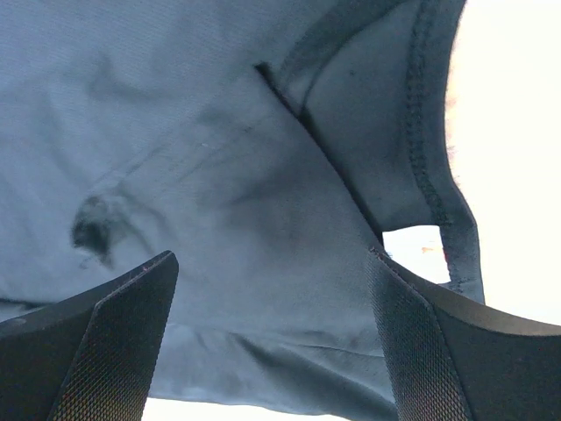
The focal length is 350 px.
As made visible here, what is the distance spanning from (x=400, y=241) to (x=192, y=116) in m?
0.104

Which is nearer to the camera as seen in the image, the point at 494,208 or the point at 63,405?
the point at 63,405

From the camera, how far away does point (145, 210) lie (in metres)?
0.183

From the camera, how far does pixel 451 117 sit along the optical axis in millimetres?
119

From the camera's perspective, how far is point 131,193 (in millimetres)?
180

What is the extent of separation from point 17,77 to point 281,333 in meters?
0.188

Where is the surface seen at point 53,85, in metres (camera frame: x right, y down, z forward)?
(-0.106, -0.059, 0.158)

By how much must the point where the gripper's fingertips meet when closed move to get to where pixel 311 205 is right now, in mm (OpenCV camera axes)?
(19, -23, 4)

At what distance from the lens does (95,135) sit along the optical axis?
166 millimetres

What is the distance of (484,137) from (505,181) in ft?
0.064

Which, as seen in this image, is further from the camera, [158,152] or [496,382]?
[158,152]

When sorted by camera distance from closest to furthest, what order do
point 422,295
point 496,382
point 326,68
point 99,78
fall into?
point 496,382 → point 422,295 → point 326,68 → point 99,78

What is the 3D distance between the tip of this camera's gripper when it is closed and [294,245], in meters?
0.022

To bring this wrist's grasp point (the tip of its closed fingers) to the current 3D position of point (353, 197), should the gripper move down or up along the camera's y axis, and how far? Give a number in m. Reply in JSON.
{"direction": "up", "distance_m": 0.026}

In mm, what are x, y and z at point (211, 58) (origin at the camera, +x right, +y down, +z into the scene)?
(-27, -59, 131)

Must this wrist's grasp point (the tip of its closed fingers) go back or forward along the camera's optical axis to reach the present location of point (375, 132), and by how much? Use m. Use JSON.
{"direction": "back", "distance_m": 0.021}

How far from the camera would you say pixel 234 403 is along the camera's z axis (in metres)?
0.251

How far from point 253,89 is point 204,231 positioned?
0.079 meters

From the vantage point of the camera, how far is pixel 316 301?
18.1cm

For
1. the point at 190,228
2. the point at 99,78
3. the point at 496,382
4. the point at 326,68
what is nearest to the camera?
the point at 496,382

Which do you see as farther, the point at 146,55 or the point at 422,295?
the point at 146,55

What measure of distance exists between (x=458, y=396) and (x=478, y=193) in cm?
8.3

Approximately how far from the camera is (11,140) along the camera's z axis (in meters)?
0.184

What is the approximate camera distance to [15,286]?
0.857ft

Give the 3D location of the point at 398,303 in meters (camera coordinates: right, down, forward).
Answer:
(0.036, 0.029, 0.108)

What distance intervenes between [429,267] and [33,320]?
142mm

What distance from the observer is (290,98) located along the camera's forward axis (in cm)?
13.1
